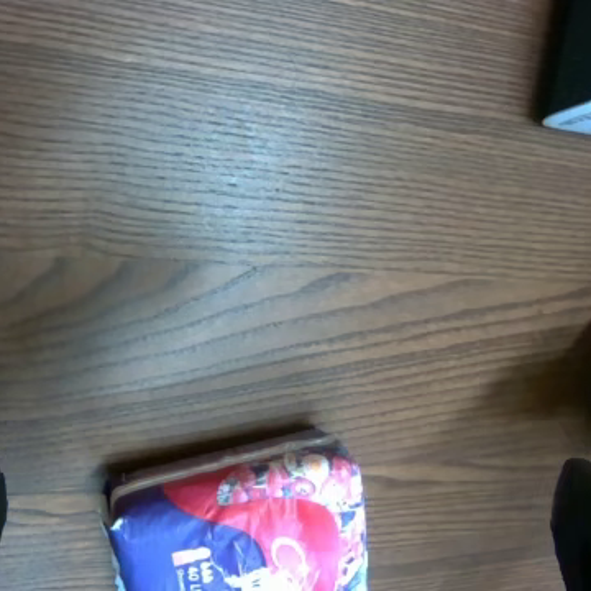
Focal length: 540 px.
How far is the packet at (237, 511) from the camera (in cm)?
25.7
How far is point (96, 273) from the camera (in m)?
0.254
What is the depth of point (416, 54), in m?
0.278
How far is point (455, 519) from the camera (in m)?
0.358
